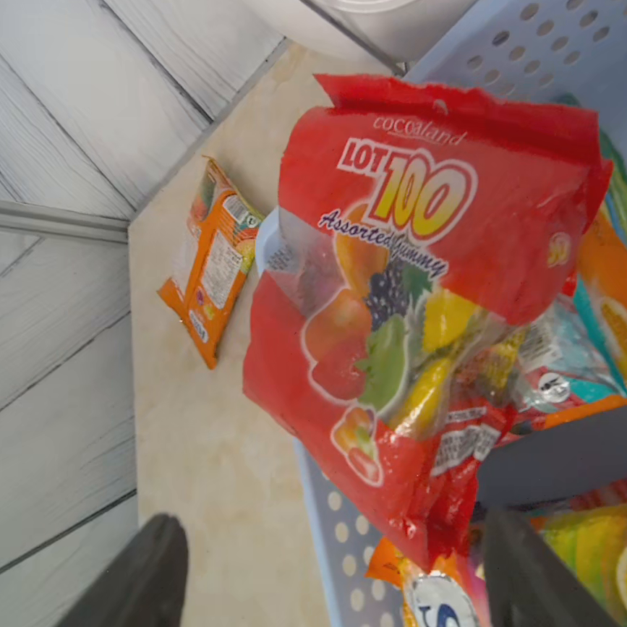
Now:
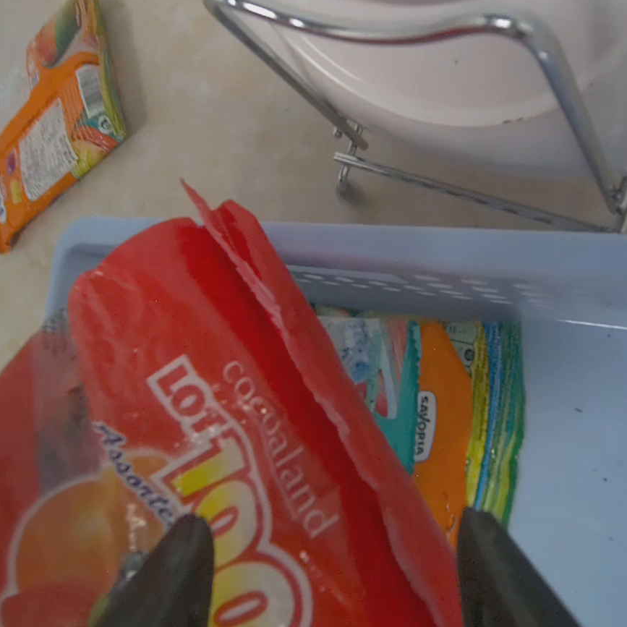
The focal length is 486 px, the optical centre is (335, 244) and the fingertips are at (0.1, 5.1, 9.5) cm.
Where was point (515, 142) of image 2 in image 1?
out of view
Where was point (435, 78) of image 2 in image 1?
out of view
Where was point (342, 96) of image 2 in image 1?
[374, 24]
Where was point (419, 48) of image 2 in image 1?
out of view
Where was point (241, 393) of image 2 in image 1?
[388, 127]
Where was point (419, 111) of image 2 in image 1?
out of view
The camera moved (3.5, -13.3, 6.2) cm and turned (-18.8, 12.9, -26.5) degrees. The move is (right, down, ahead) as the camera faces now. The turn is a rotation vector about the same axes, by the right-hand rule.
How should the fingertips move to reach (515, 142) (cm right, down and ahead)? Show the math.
Match in image 1: out of view, so can't triangulate
Depth by eye ≈ 12.3 cm
Right of the camera ≈ 4.6 cm
Down from the camera ≈ -2.4 cm
From the fingertips = (right, down, depth) - fingertips = (4.6, -2.4, 12.3) - (0.1, 5.1, 9.5) = (4.5, -7.5, 2.8) cm
Would the fingertips close on that exact spot? no
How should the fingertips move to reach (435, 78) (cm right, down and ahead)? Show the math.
Match in image 1: out of view, so can't triangulate
Depth by eye ≈ 11.7 cm
Right of the camera ≈ 2.4 cm
Down from the camera ≈ -3.7 cm
From the fingertips = (right, down, depth) - fingertips = (2.4, -3.7, 11.7) - (0.1, 5.1, 9.5) = (2.3, -8.8, 2.2) cm
Would the fingertips close on that exact spot? no
